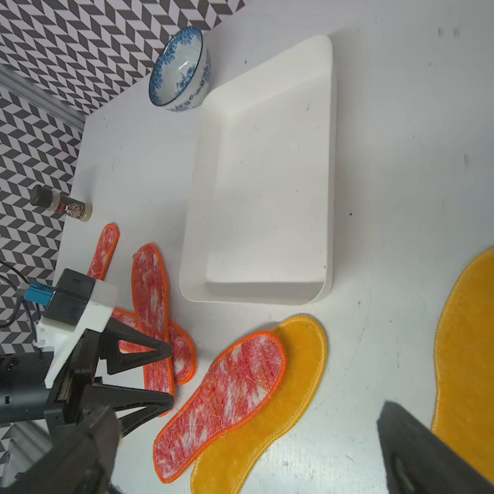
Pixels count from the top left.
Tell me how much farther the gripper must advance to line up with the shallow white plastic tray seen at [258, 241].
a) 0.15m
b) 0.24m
b) 0.24m

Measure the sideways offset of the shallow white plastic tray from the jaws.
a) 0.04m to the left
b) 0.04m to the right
b) 0.04m to the right

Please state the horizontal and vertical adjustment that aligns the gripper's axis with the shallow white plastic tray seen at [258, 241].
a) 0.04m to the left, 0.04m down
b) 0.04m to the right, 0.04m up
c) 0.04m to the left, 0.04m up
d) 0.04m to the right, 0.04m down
d) 0.04m to the right, 0.04m down

